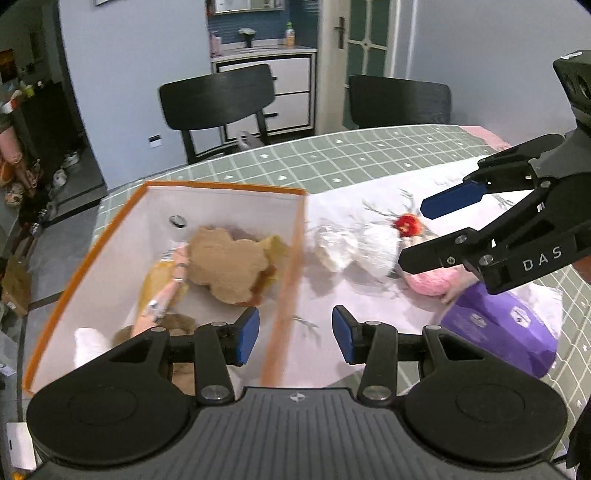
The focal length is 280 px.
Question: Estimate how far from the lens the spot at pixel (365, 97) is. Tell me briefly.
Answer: 71.8 centimetres from the camera.

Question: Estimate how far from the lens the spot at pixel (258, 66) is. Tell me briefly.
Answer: 80.7 centimetres from the camera.

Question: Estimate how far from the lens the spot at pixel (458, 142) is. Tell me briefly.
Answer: 68.3 centimetres from the camera.

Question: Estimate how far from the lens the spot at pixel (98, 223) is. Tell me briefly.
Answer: 43.5 centimetres from the camera.

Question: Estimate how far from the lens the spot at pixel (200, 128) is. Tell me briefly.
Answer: 83.8 centimetres from the camera.

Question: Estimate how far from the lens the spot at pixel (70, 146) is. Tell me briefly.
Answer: 217.9 centimetres from the camera.

